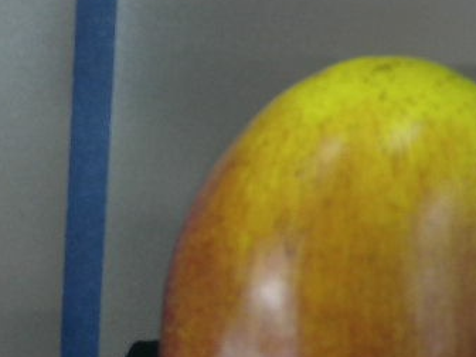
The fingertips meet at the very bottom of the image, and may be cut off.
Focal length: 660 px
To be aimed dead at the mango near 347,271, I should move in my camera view up.
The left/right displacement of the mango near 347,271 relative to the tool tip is 6 mm to the left.
